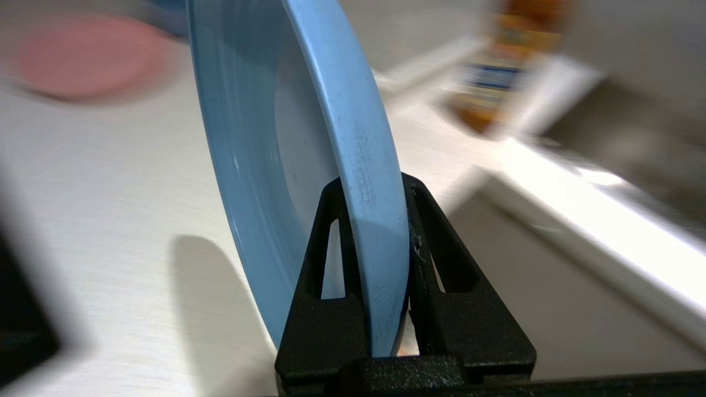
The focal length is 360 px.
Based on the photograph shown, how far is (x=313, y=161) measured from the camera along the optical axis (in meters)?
0.181

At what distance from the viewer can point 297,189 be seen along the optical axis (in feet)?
0.670

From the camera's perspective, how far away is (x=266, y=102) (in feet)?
0.666

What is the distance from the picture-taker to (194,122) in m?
0.491

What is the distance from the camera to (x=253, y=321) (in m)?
0.342

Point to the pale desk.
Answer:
(110,220)

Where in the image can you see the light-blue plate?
(309, 138)
